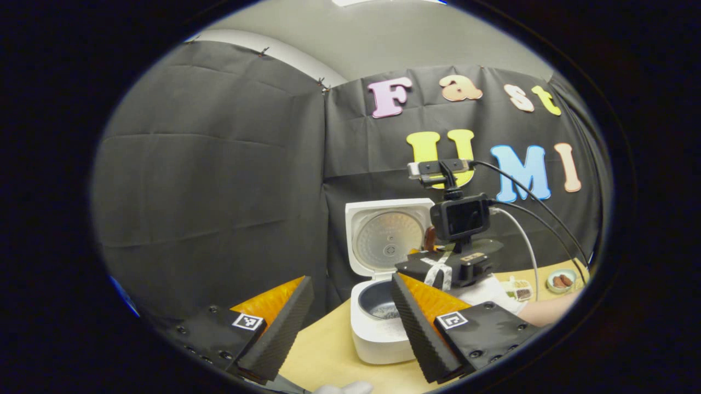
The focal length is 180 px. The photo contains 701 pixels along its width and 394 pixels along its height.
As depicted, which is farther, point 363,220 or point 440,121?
point 440,121

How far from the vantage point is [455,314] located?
2.41 inches

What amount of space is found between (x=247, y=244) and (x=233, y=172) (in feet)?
1.13

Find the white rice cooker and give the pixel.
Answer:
(380, 342)

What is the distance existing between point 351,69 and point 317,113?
2.16m

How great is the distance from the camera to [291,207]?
83.9cm

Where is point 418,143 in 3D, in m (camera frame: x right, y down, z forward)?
(0.357, -0.335, 0.828)

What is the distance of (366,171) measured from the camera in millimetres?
967

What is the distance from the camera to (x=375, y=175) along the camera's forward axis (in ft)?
3.10

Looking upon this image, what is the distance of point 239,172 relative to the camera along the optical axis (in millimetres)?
613

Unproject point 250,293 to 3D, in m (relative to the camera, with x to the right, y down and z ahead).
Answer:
(-0.441, 0.475, 0.574)

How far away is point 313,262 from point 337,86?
1.44 m

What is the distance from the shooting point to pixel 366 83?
1009 mm

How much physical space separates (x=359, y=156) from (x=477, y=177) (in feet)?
2.19

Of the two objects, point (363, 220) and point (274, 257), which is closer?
point (363, 220)

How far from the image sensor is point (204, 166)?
0.47m

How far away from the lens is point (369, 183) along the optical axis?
37.67 inches
